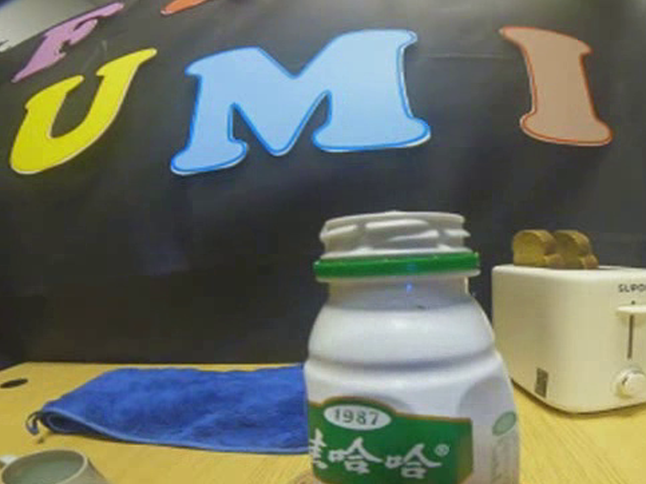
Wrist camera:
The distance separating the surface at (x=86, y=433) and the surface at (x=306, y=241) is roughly 38.9 centimeters.
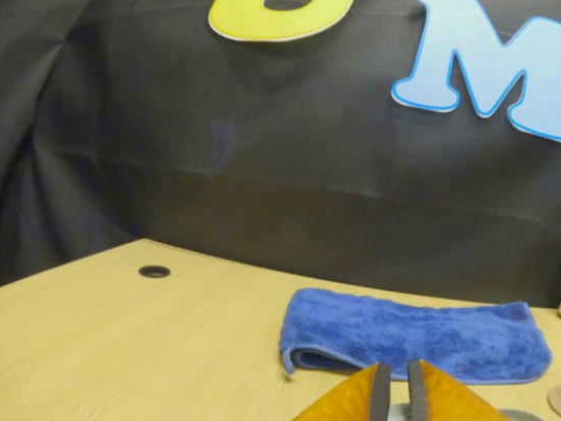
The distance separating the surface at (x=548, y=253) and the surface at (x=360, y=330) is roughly 51.7 centimeters.
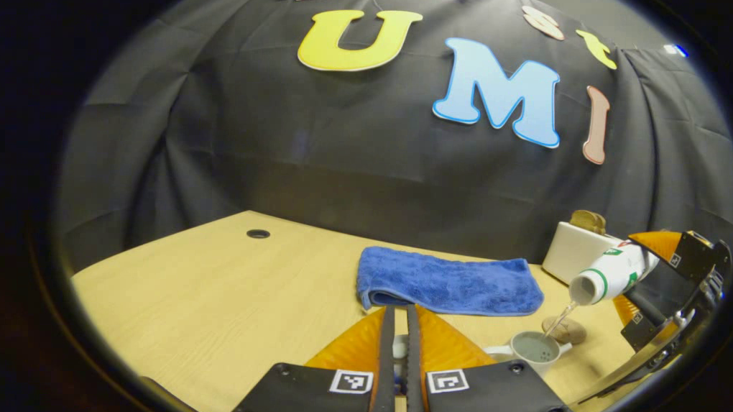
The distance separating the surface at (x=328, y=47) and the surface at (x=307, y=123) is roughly 29.9 centimeters.
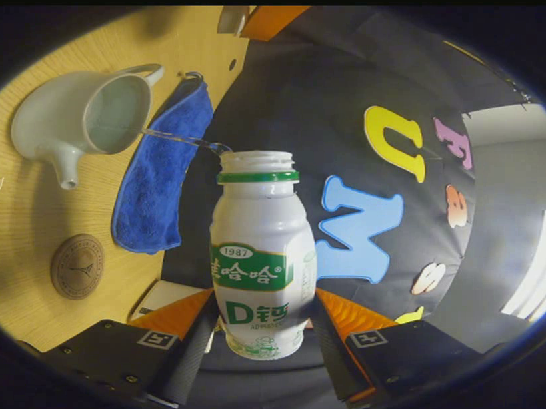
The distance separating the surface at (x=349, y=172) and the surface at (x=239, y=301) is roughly 53.4 centimeters.
